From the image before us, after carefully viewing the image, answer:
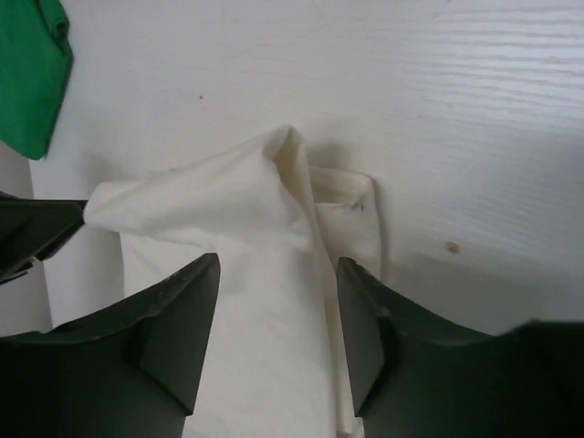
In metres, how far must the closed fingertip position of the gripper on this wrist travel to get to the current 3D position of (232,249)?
0.09

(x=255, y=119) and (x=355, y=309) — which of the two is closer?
(x=355, y=309)

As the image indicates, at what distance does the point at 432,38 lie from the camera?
0.16 m

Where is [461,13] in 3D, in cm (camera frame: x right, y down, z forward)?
(7.1, -8.9, 14.9)

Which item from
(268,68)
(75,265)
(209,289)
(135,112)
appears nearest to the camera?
(209,289)

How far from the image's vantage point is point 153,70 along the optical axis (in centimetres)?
31.2

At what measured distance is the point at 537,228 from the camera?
0.478 ft

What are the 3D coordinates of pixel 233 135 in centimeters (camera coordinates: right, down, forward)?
(-4.3, -6.5, 26.0)

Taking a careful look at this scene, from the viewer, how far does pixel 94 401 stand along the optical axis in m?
0.06

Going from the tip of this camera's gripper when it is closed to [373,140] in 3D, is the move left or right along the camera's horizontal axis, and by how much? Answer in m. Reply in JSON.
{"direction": "right", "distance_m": 0.049}

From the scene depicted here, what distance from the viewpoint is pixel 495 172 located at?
0.15 meters

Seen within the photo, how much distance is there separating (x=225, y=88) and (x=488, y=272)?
0.20 m

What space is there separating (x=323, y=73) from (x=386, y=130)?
0.05 m

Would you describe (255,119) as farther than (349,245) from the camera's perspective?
Yes

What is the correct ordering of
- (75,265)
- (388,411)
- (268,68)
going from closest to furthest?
(388,411) → (268,68) → (75,265)

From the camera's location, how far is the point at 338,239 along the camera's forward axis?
0.20 metres

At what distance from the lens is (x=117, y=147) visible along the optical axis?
39.1 cm

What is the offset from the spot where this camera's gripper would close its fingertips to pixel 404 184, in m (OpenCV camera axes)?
(0.063, -0.037, 0.031)

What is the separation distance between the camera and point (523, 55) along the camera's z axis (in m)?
0.14

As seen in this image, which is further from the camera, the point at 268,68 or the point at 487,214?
the point at 268,68

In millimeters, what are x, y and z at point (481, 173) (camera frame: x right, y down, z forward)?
(83, -22, 156)

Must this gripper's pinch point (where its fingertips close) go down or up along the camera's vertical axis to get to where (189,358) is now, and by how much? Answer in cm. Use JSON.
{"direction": "down", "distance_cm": 2.4}

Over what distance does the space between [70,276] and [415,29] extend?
0.65 meters

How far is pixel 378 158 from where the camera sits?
0.615 feet

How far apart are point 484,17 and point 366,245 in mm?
116

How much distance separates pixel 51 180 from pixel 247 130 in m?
0.48

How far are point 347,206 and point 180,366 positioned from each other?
0.13 meters
